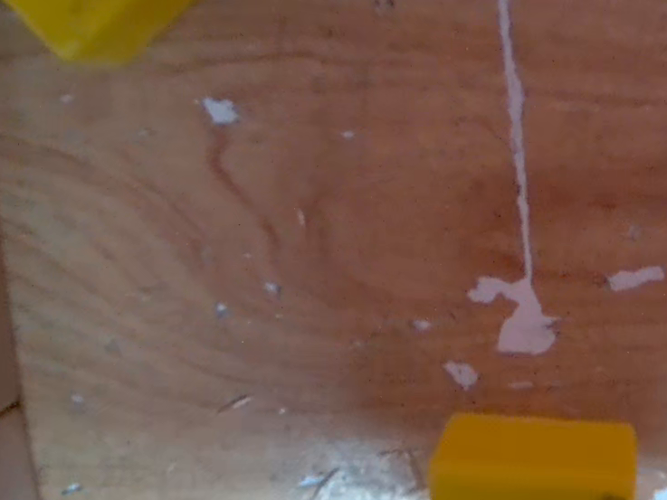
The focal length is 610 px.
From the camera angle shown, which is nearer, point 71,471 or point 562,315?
point 562,315

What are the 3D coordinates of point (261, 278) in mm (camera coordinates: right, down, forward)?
(-10, 4, 108)

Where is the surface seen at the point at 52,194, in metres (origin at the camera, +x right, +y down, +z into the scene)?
(-0.040, -0.008, 0.113)

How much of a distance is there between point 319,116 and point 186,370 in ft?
0.150

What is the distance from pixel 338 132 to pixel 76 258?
0.045m

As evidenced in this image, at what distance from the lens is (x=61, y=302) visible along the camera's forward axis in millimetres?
116

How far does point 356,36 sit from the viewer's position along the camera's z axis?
0.096m

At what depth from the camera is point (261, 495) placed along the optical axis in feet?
0.382

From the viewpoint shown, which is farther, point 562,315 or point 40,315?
point 40,315

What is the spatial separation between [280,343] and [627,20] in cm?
7.5

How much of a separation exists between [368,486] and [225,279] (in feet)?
0.137

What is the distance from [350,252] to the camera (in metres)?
0.104

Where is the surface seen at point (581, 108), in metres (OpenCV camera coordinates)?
(0.039, -0.021, 0.090)

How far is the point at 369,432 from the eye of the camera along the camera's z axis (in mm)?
110

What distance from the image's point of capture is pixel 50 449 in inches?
4.84

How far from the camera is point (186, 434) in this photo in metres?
0.117

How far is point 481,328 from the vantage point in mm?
101

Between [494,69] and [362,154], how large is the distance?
0.079 ft

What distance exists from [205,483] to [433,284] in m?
0.052

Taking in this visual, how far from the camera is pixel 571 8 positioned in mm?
88

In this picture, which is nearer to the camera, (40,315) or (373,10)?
(373,10)
